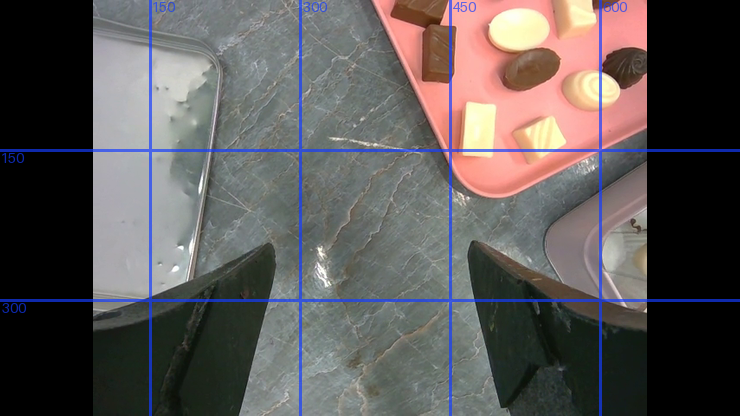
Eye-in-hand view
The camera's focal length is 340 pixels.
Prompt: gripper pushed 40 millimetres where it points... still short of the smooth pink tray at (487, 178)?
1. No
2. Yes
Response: 2

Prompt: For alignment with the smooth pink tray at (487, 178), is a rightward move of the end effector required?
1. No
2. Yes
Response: 2

